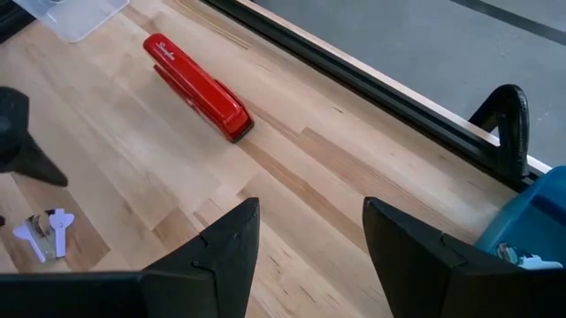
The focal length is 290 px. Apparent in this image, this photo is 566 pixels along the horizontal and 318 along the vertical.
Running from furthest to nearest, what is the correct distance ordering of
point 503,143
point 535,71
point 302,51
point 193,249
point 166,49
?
point 535,71 > point 302,51 > point 166,49 > point 503,143 > point 193,249

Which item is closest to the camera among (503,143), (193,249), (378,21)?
(193,249)

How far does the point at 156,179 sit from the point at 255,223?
0.286 metres

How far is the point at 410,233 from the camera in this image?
7.3cm

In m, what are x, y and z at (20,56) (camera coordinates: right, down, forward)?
(-0.440, -0.171, 0.465)

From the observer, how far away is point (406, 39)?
144.9 centimetres

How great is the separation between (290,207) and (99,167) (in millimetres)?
249

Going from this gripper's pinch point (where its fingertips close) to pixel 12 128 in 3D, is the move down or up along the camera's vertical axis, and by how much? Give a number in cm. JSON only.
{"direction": "up", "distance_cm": 4.2}

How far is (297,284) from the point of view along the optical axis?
0.890 ft

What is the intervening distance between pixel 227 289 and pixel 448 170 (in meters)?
0.291

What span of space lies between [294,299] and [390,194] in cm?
14.0

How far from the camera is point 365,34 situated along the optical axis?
1.499 m

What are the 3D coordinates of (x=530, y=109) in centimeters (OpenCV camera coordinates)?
(103.5, -21.3, 120.6)

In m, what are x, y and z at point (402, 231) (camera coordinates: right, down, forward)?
(0.031, 0.019, 0.076)

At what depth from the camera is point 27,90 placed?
0.430m

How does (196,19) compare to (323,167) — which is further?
(196,19)

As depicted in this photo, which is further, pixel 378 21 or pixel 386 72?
pixel 378 21

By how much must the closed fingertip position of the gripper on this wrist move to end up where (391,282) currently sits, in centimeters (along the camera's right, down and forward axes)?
(2.0, 1.7, -2.6)

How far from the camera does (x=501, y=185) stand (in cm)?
28.0

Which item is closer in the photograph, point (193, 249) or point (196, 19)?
point (193, 249)

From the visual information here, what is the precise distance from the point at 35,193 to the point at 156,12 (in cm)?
31.8

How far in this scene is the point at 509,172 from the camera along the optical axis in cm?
26.0

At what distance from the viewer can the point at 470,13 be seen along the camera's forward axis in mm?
1459

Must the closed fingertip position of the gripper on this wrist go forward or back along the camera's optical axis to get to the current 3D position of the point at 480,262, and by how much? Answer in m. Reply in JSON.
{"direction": "back", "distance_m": 0.050}

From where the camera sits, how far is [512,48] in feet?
4.402

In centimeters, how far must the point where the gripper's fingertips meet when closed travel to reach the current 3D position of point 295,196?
19.8

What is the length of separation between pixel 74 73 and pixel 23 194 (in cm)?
19.1
